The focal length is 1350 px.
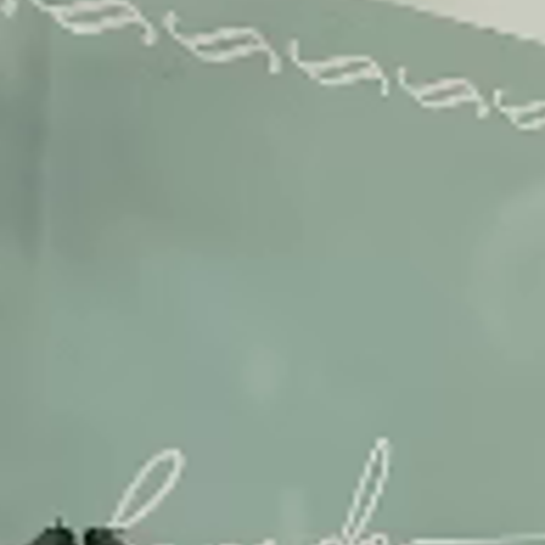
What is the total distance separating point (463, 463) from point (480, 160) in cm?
8.0

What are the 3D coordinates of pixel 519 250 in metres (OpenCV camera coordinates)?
(0.066, -0.006, 0.375)

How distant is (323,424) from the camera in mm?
330

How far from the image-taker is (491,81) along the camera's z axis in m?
0.368

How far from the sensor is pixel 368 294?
1.114 ft

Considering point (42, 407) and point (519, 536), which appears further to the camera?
point (519, 536)

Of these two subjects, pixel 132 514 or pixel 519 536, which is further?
pixel 519 536

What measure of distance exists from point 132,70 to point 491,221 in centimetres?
11.8

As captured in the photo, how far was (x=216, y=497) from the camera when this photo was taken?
1.012ft

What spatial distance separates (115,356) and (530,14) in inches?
6.27

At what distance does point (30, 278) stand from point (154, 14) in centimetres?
6.6

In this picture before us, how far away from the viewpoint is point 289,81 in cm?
32.4

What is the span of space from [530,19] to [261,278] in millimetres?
115

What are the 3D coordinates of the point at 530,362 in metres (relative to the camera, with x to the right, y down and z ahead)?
(0.070, 0.025, 0.378)

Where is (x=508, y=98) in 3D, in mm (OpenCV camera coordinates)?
(62, -46, 372)

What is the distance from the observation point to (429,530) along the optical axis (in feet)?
1.156

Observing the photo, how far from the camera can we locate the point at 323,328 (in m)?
0.330

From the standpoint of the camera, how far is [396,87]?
346 mm

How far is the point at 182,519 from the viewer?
11.90 inches

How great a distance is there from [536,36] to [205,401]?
145mm

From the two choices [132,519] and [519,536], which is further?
[519,536]
